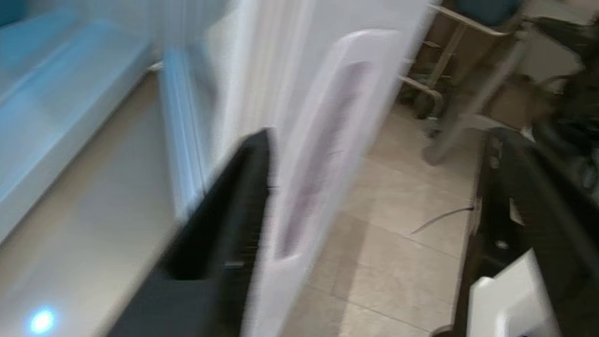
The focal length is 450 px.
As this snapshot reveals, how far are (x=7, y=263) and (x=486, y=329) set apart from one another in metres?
0.420

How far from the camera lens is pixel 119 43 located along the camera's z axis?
1.667 ft

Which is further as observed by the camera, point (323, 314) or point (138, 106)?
point (323, 314)

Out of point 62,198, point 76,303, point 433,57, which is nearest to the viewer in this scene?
point 76,303

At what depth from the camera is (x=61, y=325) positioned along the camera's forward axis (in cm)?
35.9

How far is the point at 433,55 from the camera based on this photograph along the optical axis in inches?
69.22

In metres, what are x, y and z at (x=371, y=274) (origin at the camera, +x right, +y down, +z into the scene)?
(0.237, 0.350, 1.477)

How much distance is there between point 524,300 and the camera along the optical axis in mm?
390

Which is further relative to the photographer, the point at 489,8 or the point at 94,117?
the point at 489,8

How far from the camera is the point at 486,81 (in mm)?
1580

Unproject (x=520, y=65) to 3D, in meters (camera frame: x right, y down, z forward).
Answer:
(0.774, -0.363, 1.505)

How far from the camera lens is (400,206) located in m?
1.668

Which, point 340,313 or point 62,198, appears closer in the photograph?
point 62,198

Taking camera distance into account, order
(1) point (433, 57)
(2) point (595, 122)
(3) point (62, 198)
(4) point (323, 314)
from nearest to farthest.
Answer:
(3) point (62, 198), (2) point (595, 122), (4) point (323, 314), (1) point (433, 57)

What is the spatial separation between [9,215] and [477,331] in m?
0.425

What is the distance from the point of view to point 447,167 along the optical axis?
6.076 ft

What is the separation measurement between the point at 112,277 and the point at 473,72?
64.29 inches

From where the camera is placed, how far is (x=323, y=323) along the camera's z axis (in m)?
1.342

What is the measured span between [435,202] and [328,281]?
584mm

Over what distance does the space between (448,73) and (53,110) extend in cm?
164.4

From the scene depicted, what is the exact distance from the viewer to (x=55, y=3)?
49.6 centimetres

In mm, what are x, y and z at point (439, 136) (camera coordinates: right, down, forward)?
(579, -133, 1813)

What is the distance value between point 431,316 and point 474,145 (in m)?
0.863
